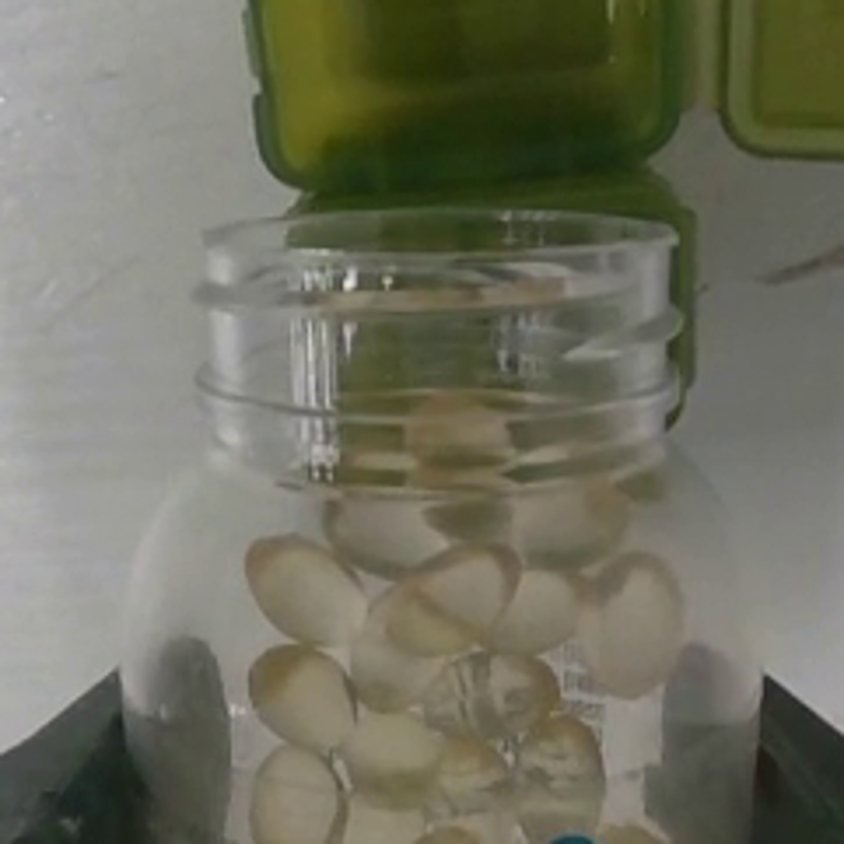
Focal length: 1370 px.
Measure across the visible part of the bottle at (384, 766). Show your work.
Actual size ≈ 4.7 cm
Opposite edges: (141, 766), (751, 766)
Size in pixels = 751 - 141 = 610 px
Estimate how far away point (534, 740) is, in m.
0.093
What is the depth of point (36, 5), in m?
0.140
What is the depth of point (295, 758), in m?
0.094
